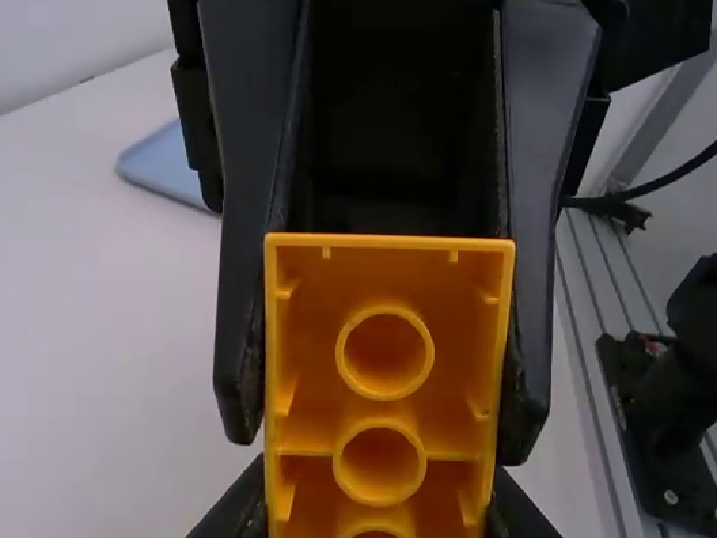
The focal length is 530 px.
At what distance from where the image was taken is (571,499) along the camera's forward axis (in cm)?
39.8

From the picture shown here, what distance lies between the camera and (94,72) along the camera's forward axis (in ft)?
2.406

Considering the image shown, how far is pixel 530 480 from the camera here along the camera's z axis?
1.311 ft

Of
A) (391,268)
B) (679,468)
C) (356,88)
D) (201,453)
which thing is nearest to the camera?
(391,268)

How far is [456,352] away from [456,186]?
0.194 ft

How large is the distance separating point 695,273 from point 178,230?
0.449 metres

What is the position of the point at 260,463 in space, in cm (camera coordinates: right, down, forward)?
(-1.6, 3.1, 8.4)

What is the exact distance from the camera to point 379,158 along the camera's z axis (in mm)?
121

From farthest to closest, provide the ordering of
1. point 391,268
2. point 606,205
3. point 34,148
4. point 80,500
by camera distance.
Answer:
1. point 606,205
2. point 34,148
3. point 80,500
4. point 391,268

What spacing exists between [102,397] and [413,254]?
346 millimetres

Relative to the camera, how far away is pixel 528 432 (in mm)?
66

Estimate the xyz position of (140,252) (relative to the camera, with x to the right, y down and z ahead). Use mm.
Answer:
(-196, -15, 478)

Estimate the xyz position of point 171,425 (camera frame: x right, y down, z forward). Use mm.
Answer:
(-125, 105, 352)

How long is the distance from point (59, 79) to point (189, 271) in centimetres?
38.1

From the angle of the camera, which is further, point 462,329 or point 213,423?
point 213,423

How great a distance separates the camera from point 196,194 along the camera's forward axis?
57.1cm

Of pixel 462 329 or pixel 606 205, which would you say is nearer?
pixel 462 329

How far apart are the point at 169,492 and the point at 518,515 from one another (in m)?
0.301

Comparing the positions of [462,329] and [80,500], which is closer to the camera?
[462,329]

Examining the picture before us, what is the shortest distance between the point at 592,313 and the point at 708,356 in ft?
0.612

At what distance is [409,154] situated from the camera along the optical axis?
0.119 metres

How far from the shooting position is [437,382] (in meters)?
0.074

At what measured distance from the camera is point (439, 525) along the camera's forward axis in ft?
0.254
